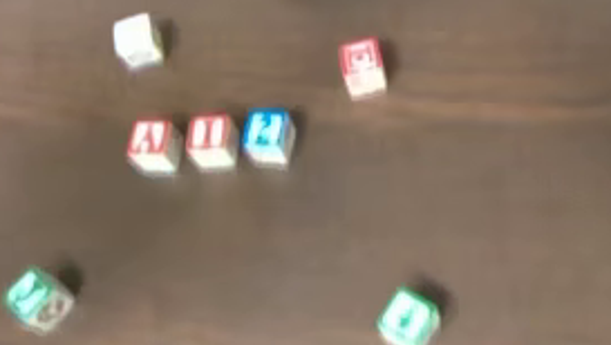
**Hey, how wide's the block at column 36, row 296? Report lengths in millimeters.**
I'd put it at 43 mm.

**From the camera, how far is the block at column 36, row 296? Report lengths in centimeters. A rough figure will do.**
Maybe 51 cm.

